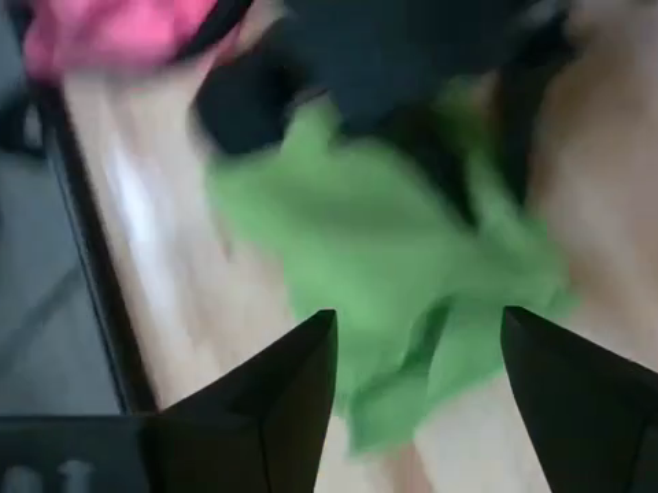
> Any towel in view?
yes
